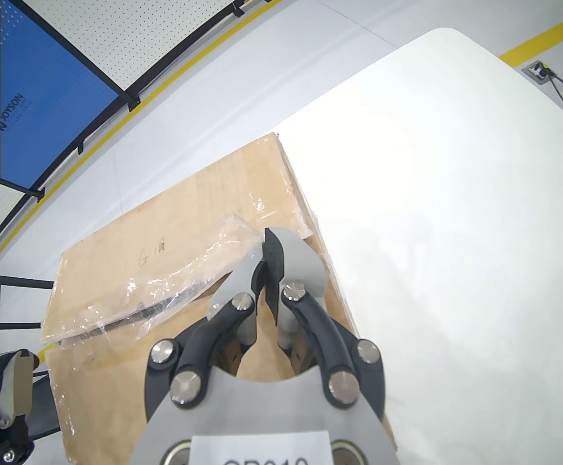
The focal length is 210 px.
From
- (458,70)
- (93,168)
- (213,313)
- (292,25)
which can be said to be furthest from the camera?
(93,168)

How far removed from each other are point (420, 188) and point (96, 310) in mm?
394

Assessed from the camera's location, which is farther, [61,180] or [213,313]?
[61,180]

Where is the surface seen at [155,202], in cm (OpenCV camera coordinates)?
(-11.8, -3.8, 21.2)

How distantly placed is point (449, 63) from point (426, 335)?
0.42 meters

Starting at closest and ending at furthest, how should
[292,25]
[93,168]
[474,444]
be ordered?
[474,444] → [292,25] → [93,168]

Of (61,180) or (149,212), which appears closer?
(149,212)

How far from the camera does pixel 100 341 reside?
7.14 inches

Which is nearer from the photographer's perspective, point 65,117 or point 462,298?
point 462,298

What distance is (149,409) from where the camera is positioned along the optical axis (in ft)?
0.20

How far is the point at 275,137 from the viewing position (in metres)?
0.18

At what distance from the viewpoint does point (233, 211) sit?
159mm

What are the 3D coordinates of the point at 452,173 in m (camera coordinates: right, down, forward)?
(0.244, -0.091, 0.267)

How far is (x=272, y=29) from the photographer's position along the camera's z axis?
4.703 feet

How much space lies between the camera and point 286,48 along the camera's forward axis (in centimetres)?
132.5

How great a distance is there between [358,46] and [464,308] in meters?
1.53

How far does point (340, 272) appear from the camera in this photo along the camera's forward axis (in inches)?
11.45

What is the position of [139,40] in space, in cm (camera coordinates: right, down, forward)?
(-100.7, -155.4, 146.9)

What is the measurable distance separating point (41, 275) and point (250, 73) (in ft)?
7.59

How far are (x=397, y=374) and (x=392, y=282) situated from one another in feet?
0.33

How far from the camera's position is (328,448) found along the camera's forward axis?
0.05 m

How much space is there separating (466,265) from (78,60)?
97.78 inches

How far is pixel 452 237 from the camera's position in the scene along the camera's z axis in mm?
251
